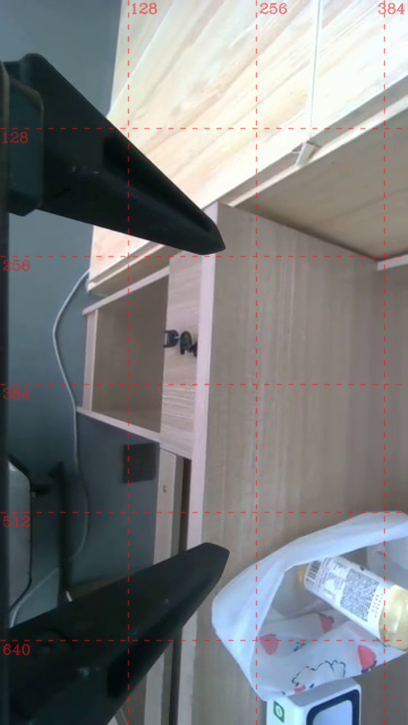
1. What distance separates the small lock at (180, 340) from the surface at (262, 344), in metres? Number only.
0.108
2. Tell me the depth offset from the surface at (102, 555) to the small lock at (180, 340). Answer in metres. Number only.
-0.640
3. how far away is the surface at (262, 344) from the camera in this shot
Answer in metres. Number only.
0.495
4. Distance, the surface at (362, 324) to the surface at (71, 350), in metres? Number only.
0.789
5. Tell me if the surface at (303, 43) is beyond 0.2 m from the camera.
yep
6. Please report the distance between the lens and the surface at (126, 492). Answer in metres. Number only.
1.177
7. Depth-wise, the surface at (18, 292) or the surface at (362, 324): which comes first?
surface at (362, 324)
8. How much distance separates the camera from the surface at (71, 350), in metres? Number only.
1.090
